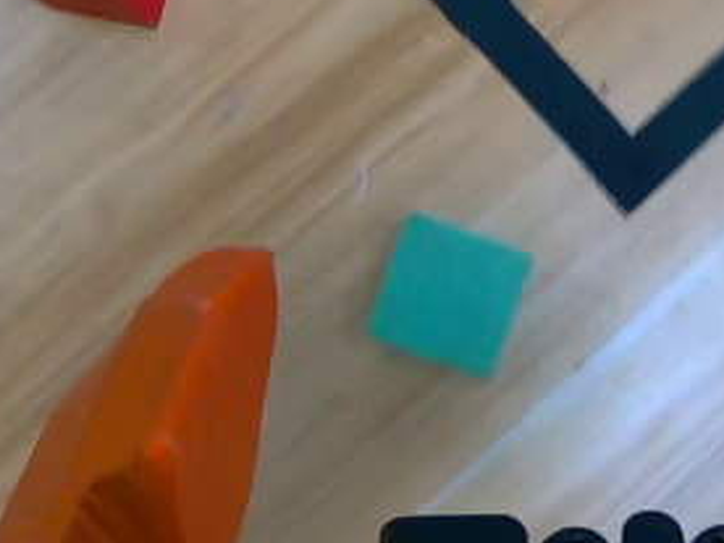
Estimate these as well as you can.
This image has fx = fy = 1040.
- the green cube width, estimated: 4.0 centimetres
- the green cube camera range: 30.7 centimetres
